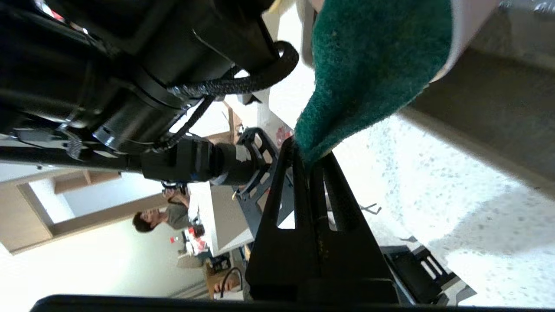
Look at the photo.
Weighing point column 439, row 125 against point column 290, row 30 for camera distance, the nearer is point column 439, row 125.
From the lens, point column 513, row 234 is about 18 centimetres away.
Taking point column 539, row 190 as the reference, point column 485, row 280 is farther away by 4 centimetres.
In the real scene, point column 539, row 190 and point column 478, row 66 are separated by 22 centimetres, point to point.
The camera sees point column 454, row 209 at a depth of 21 centimetres.
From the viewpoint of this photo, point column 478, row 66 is 32 centimetres away.
